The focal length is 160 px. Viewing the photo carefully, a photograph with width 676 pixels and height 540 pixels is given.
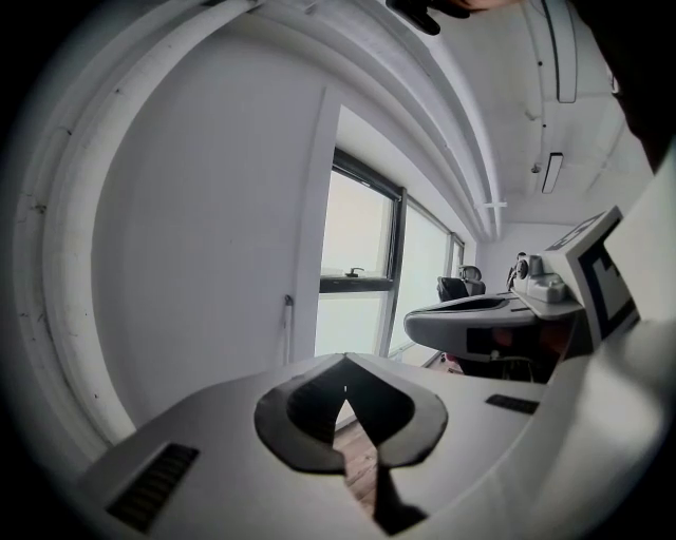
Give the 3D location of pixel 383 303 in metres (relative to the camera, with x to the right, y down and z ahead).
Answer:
(0.390, 0.293, 1.411)

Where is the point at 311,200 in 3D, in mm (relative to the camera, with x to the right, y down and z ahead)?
(-108, -253, 540)

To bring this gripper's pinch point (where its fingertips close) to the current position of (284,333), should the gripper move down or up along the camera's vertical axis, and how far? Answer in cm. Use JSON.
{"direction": "down", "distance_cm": 17.2}

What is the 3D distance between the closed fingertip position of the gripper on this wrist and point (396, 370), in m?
0.040

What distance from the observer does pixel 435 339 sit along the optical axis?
0.354 feet

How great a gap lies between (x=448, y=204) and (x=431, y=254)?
2.556 feet

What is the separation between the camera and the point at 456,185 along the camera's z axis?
143.3 cm

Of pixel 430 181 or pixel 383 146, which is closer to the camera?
pixel 383 146

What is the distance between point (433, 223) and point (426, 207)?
1.362ft

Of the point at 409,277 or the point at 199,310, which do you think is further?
the point at 409,277

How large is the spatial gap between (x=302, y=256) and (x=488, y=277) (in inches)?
179.52

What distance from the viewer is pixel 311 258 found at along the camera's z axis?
0.561 m

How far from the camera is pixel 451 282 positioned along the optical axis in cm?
140.0

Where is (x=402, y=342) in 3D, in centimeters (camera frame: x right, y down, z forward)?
(74.7, 86.2, 176.5)

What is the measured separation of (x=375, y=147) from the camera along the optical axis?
0.858 m

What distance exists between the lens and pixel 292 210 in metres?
0.512

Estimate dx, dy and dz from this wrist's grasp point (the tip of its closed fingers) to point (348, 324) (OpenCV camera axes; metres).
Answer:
(0.046, 0.359, 1.086)

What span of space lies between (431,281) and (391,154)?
72.04 inches

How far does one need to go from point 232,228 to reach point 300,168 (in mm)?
316

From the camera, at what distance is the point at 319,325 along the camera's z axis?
40.78 inches

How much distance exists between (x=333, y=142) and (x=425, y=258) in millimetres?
1802

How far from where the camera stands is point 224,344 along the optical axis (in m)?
0.413

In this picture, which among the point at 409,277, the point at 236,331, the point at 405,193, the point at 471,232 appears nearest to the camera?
the point at 236,331

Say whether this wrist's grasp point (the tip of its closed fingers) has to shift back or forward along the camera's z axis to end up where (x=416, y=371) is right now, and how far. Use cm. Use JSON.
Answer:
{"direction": "back", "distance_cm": 3.8}

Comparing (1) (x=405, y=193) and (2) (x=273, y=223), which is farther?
(1) (x=405, y=193)

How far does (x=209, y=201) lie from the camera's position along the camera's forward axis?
35.9cm

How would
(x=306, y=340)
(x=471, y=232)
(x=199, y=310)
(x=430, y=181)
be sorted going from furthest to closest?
(x=471, y=232)
(x=430, y=181)
(x=306, y=340)
(x=199, y=310)
